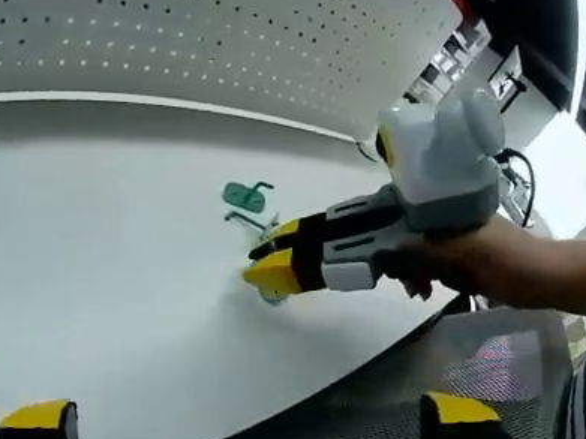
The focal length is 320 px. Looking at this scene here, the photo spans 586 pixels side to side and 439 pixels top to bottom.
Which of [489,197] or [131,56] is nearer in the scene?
[489,197]

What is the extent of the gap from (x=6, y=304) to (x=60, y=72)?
26.6cm

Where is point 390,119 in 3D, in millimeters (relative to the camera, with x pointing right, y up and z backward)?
(56, 57, -169)

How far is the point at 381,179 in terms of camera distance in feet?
1.944

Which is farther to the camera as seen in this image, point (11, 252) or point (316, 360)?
point (316, 360)

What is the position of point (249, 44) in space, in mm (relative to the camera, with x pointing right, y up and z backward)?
(-48, 229, -365)

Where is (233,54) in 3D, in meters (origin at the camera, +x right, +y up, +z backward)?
(-0.069, 0.215, -0.366)

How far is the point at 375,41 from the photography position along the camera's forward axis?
448 millimetres

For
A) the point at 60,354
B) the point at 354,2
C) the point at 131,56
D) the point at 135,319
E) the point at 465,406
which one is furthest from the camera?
the point at 354,2

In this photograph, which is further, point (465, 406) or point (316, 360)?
point (316, 360)

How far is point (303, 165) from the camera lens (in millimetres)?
451

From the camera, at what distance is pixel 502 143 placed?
143 millimetres

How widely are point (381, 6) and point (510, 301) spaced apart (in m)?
0.432

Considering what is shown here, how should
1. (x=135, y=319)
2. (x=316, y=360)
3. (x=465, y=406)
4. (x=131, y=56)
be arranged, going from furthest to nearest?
(x=131, y=56) > (x=316, y=360) > (x=135, y=319) > (x=465, y=406)

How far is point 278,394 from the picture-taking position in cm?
20.5

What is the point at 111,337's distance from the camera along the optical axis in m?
0.167

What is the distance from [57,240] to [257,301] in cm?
16.6

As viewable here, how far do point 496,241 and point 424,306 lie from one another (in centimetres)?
25.4

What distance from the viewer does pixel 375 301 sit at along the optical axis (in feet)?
1.109

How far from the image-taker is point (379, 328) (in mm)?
312

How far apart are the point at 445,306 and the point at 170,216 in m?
0.411

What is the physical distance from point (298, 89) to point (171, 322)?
0.396 m

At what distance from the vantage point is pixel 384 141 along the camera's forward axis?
0.182 meters
